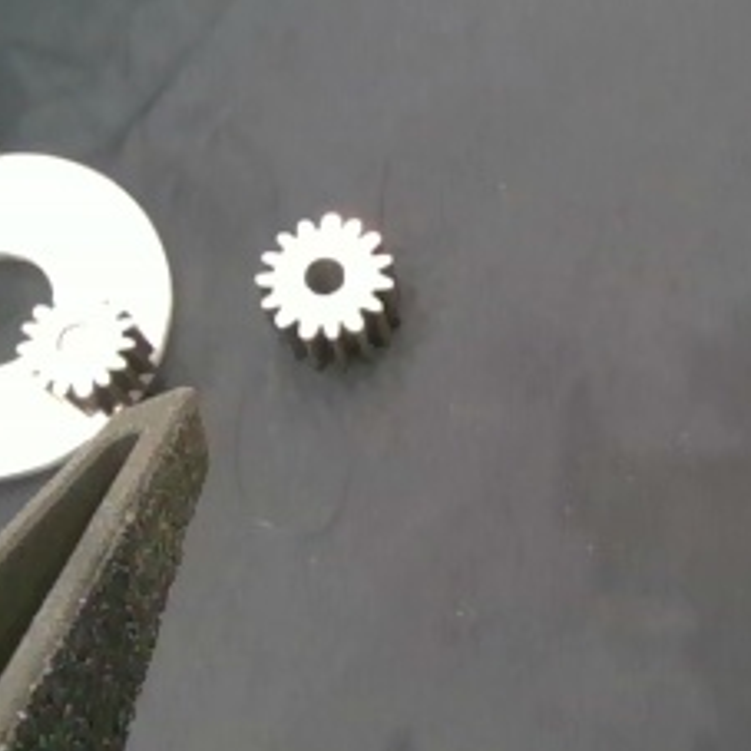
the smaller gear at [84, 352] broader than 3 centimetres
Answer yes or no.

yes

